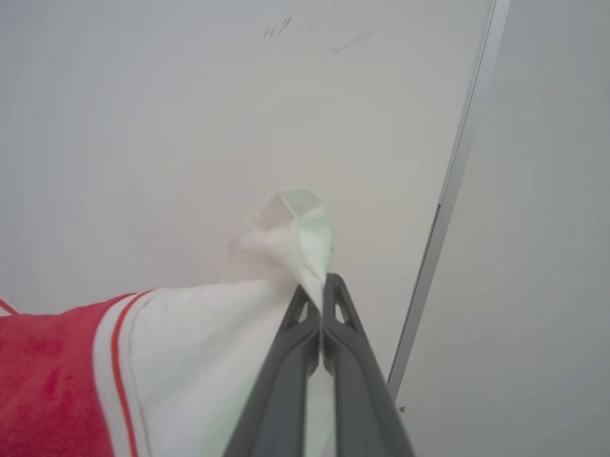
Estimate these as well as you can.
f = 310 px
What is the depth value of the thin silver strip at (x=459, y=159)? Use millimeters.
That's 384 millimeters.

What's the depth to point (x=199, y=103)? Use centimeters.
38.4 centimeters, roughly.

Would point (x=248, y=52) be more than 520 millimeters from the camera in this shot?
No.

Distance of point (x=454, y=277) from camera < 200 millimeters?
No.

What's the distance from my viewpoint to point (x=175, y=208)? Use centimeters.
Its depth is about 39.8 centimeters.

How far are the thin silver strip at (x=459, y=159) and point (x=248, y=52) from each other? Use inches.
Around 11.5 inches, point to point.

